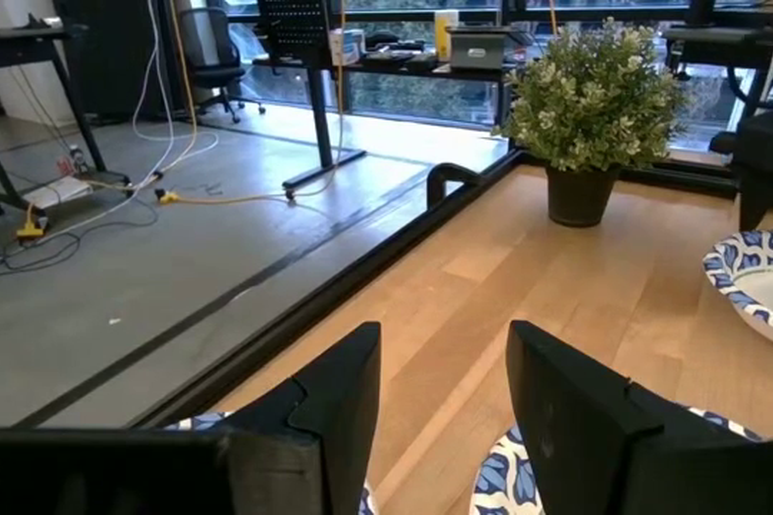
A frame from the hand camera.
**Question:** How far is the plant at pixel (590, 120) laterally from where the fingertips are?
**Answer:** Right 17.9 centimeters

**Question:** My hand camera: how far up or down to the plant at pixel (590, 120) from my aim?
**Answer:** Up 3.0 centimeters

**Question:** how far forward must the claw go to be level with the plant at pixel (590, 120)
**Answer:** 39.9 centimeters

